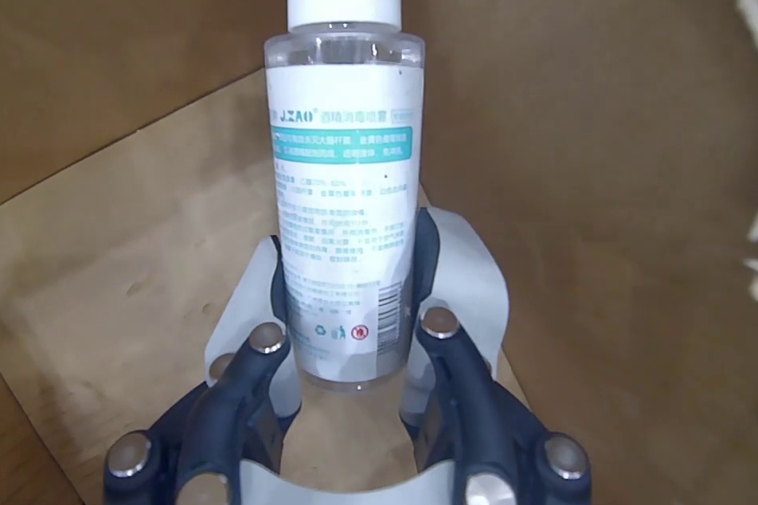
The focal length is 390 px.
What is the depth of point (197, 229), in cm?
17.5
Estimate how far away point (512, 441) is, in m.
0.067
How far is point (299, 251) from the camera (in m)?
0.105
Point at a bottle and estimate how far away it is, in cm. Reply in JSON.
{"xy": [346, 72], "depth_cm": 8.7}
